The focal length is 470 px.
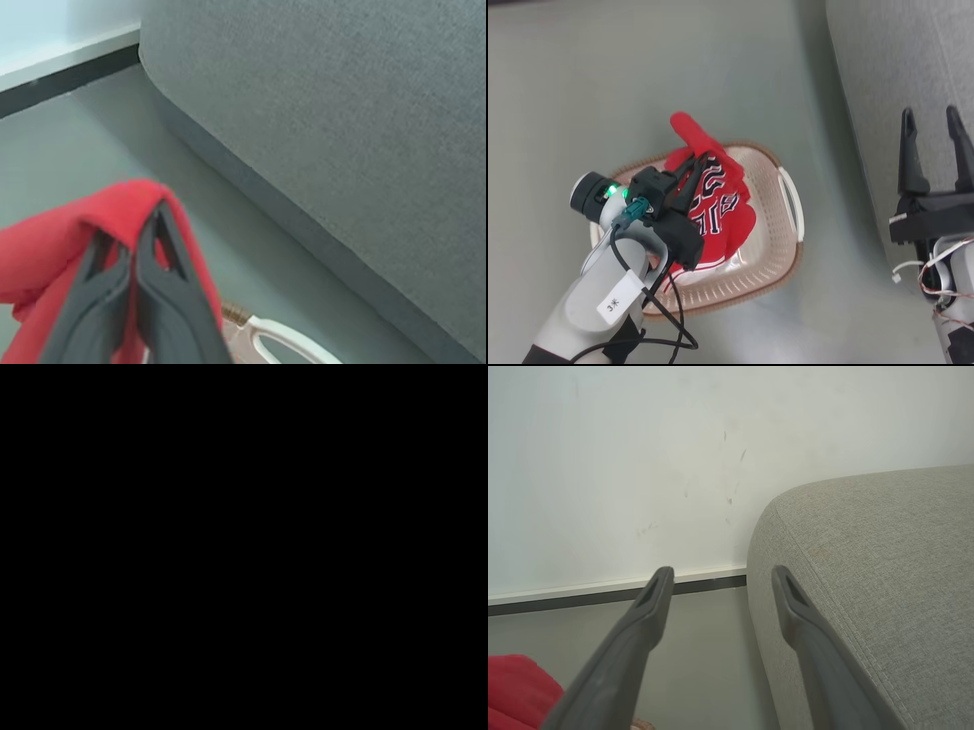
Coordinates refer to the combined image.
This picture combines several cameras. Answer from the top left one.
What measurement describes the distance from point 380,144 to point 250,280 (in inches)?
8.67

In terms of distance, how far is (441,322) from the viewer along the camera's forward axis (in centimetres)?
41.5

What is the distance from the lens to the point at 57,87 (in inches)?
24.42

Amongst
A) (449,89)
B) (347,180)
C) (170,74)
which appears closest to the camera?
(449,89)

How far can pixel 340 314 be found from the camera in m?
0.543

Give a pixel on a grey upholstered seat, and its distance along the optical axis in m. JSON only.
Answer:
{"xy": [477, 69], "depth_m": 0.344}

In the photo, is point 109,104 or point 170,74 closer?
point 170,74

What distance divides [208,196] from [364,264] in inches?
8.53

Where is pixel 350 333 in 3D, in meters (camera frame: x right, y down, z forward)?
(0.114, 0.163, 0.535)

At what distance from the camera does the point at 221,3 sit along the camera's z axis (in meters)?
0.424

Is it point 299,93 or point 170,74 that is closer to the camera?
point 299,93

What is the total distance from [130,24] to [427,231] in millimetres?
478

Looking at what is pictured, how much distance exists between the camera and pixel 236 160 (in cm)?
48.4

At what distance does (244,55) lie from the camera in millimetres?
428

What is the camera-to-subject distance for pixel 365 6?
0.367m

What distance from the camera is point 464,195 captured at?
365 mm

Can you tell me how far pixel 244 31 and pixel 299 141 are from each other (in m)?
0.106

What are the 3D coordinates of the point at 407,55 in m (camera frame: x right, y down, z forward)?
(0.111, -0.087, 0.359)
